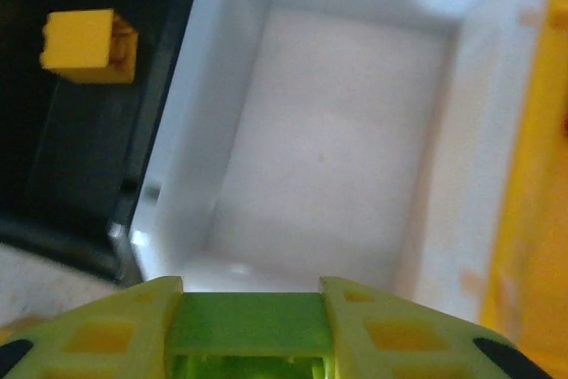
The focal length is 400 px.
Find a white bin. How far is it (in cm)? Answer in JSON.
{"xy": [338, 129], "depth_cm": 21.3}
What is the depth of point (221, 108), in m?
0.188
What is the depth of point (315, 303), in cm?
7.8
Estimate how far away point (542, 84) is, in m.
0.127
